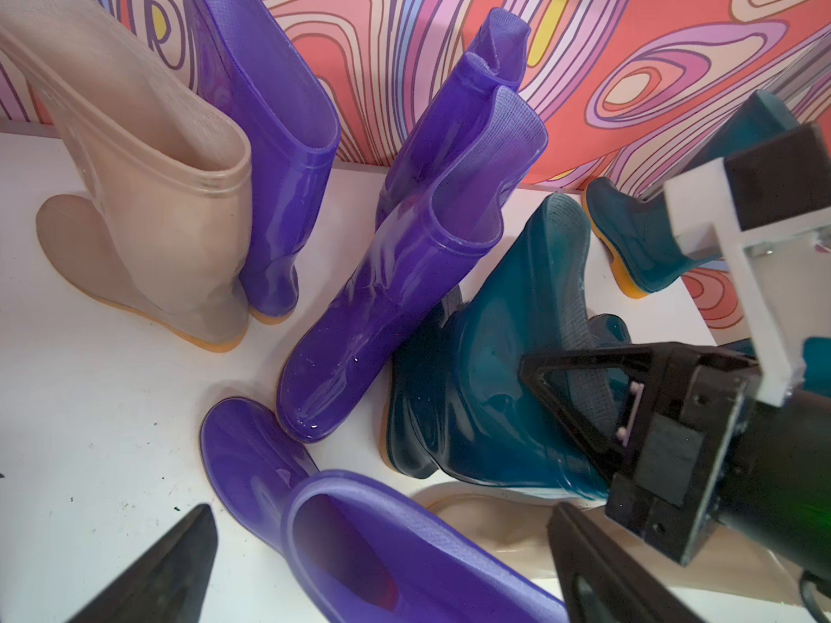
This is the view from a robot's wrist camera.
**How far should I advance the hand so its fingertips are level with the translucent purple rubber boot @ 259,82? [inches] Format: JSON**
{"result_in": 7.2}

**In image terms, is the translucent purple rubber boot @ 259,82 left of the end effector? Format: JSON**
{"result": true}

